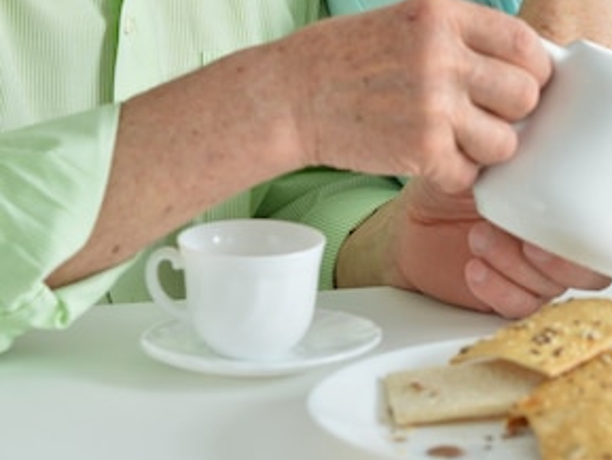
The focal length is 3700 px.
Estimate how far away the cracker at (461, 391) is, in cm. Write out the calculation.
Opposite edges: (383, 400), (540, 382)
Real span: about 8.7 cm
Span in the image = sqrt((540 - 383)^2 + (400 - 382)^2) = 158 px
Depth = focal length * real span / span in the image = 3700 * 8.7 / 158 = 203.7 cm
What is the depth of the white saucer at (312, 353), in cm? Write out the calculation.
Opposite edges: (143, 351), (383, 336)
Real span: about 14.1 cm
Span in the image = sqrt((383 - 143)^2 + (351 - 336)^2) = 240 px
Depth = focal length * real span / span in the image = 3700 * 14.1 / 240 = 217.4 cm
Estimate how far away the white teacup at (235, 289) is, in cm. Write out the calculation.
Opposite edges: (145, 280), (319, 280)
Real span: about 10.0 cm
Span in the image = 319 - 145 = 174 px
Depth = focal length * real span / span in the image = 3700 * 10.0 / 174 = 212.6 cm
